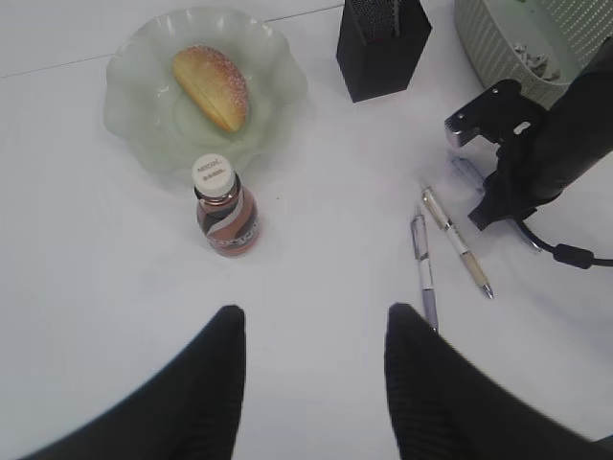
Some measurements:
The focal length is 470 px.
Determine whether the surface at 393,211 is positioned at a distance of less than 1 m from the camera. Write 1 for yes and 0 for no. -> 1
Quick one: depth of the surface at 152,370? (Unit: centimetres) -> 47.0 cm
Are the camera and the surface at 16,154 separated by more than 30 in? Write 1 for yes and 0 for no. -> 0
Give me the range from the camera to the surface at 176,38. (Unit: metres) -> 0.555 m
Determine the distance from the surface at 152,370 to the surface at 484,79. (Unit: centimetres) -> 49.8 cm
